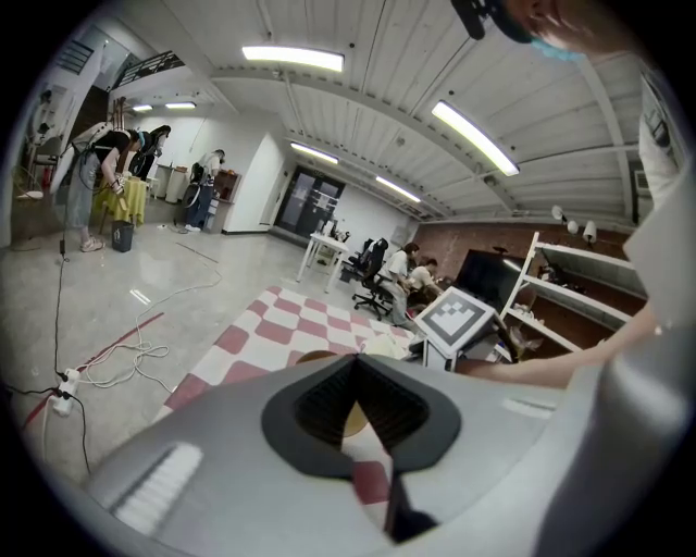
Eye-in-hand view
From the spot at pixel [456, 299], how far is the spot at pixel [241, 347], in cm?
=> 35.7 cm.
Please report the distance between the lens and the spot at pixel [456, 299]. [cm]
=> 16.2 cm.
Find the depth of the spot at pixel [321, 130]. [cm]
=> 276.5 cm.
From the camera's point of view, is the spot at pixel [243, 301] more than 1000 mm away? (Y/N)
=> Y.
